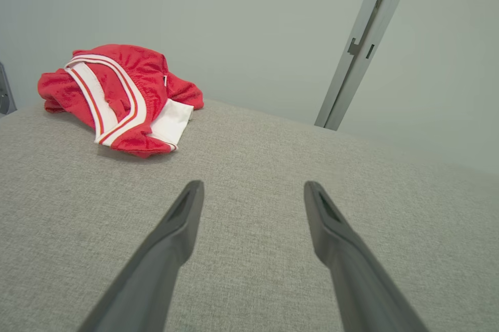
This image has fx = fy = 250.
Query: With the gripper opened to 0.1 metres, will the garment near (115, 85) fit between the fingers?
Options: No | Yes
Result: No
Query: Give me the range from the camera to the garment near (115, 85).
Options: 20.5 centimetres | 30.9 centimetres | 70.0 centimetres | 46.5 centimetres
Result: 30.9 centimetres
